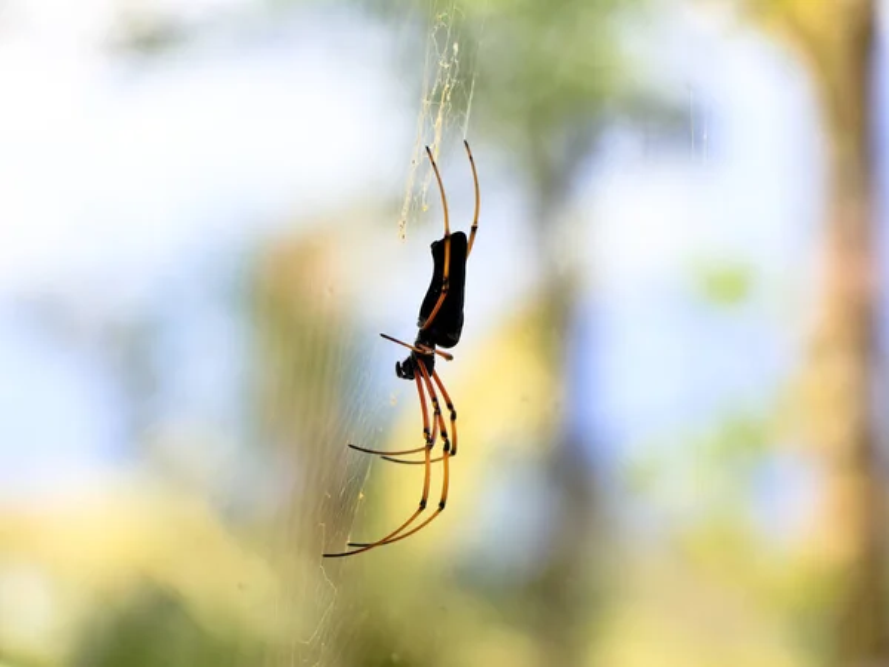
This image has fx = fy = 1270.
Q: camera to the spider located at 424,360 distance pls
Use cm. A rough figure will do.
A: 33 cm.
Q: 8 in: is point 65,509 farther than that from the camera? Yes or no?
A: Yes.
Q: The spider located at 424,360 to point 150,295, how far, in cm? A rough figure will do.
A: 14 cm.
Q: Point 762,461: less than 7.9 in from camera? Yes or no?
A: No.
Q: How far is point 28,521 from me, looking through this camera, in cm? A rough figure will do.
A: 44 cm.
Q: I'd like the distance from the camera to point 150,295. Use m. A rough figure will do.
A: 0.44 m.
